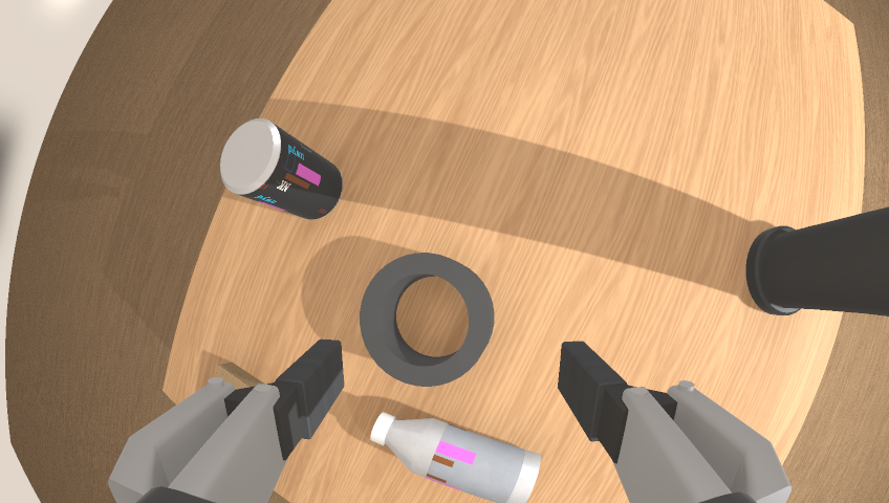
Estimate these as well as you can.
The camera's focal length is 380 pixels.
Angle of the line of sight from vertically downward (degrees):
13
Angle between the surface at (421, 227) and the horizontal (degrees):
0
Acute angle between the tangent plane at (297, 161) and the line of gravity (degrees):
0
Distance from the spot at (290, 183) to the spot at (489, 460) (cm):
28
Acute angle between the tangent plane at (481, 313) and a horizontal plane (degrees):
0
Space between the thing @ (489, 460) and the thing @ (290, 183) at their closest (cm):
20
